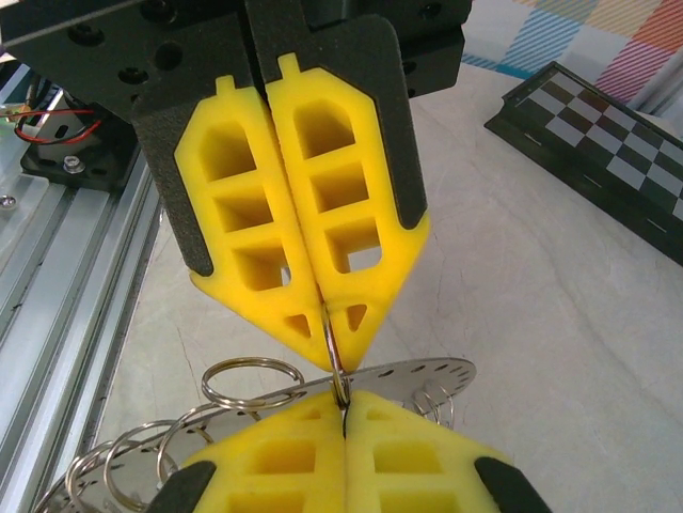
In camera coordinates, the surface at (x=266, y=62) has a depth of 3.1 inches.
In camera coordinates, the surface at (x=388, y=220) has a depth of 3.3 inches.
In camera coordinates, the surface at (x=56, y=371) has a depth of 9.3 inches.
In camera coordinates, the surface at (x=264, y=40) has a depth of 3.1 inches.
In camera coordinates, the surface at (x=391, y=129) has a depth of 3.1 inches.
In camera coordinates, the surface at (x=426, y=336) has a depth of 12.4 inches.
